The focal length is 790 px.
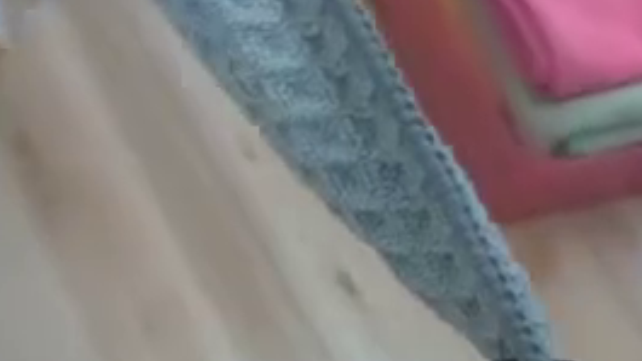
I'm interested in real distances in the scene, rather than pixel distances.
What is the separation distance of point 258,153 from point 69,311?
0.356 ft

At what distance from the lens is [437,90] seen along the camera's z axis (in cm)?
39.5

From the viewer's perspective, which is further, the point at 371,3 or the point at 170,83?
the point at 371,3

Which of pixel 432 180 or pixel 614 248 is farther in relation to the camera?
pixel 614 248

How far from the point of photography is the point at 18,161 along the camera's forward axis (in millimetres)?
349

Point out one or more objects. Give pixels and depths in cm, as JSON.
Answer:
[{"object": "towel", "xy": [514, 354], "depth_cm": 10.2}]

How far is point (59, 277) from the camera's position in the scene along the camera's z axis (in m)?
0.325

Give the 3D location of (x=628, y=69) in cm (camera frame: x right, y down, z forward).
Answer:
(13.8, -5.1, 34.5)

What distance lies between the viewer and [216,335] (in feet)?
1.065

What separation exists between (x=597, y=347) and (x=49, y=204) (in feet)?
0.817

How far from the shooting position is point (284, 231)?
1.172 ft

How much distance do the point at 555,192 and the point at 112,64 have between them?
21.2cm

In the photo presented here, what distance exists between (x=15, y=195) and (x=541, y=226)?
0.778ft

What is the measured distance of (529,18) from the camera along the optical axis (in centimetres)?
34.5

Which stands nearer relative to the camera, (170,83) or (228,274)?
(228,274)

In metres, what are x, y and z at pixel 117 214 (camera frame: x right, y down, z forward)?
(-0.082, 0.015, 0.345)

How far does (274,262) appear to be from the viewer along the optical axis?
13.67 inches

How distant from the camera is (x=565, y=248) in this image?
0.385m
